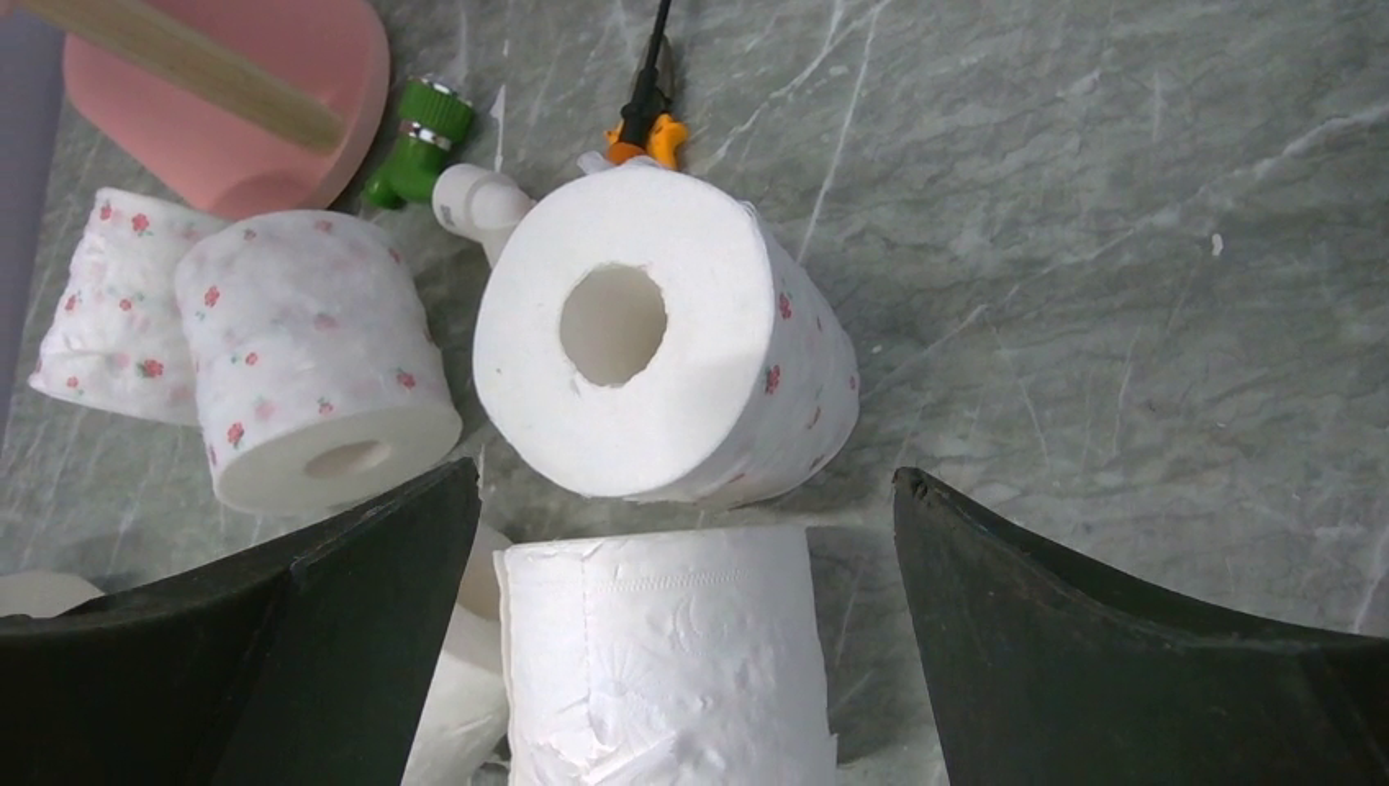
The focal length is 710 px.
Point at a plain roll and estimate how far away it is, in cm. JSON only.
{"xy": [662, 662], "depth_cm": 21.2}
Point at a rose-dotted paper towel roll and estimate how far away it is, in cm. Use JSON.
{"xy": [330, 421], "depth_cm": 30.5}
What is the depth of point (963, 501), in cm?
11.9
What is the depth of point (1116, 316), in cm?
27.1
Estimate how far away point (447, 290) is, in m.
0.41
